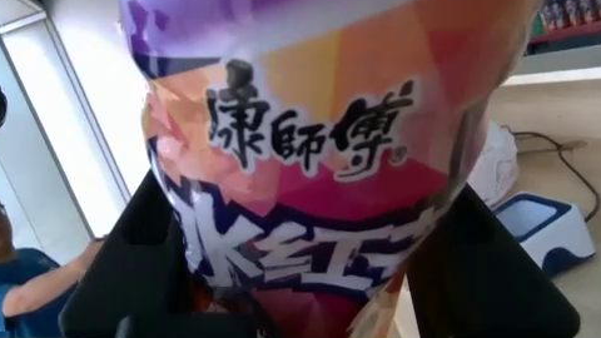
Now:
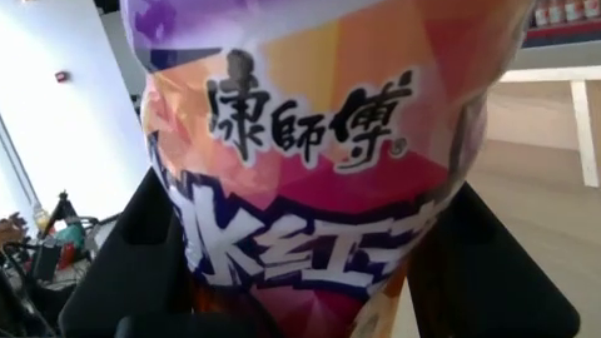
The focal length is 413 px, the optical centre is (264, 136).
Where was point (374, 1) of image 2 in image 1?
moved
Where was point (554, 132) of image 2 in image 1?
out of view
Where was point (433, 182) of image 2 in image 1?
on the gripper
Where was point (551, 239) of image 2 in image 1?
out of view
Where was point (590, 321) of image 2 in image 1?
out of view
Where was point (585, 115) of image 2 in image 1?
out of view
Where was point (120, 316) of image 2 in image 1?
on the gripper
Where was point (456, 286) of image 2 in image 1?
on the gripper
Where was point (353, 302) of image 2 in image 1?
on the gripper
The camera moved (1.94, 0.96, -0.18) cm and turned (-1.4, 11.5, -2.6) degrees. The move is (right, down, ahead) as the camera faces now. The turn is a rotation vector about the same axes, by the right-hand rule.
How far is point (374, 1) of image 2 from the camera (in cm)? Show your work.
Same point in image 1: it moved, so can't triangulate
Depth ≈ 4.9 cm
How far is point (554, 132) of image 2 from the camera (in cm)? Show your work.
Same point in image 1: out of view, so can't triangulate
Depth ≈ 68.6 cm
